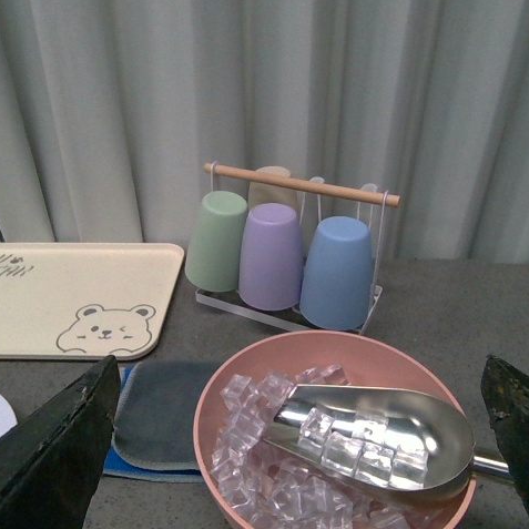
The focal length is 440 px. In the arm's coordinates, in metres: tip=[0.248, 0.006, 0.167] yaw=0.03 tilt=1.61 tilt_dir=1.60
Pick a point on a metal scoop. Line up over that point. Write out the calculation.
Metal scoop: pixel (378, 435)
Where the gripper would land: below the image
Error right in the image ≈ 0.074 m
Error up in the image ≈ 0.145 m
Image right, in the arm's axes = (cos(yaw), sin(yaw)) = (cos(0.03), sin(0.03)) = (1.000, 0.030)
Image up, in the arm's axes = (-sin(yaw), cos(yaw)) = (-0.030, 1.000)
Move = error right · image right + error up · image up = 0.074 · (1.000, 0.030) + 0.145 · (-0.030, 1.000) = (0.070, 0.147) m
New position = tip + move = (0.248, 0.006) + (0.070, 0.147) = (0.318, 0.153) m
Distance to move = √(0.070² + 0.147²) = 0.163 m
Lined up before the move (within 0.02 m)? 0.163 ≥ 0.02, so no
